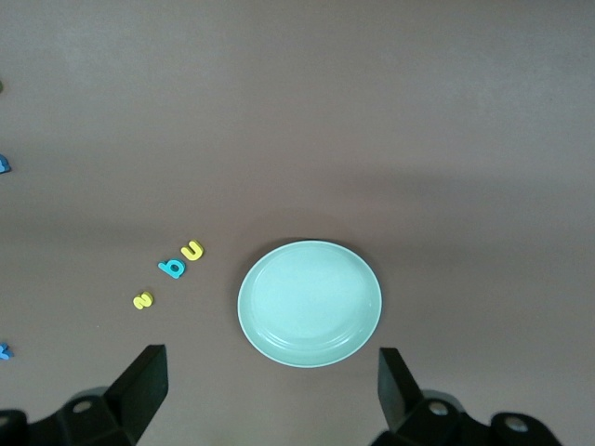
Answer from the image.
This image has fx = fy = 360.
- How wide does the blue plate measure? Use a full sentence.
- The estimated width of the blue plate is 0.198 m.
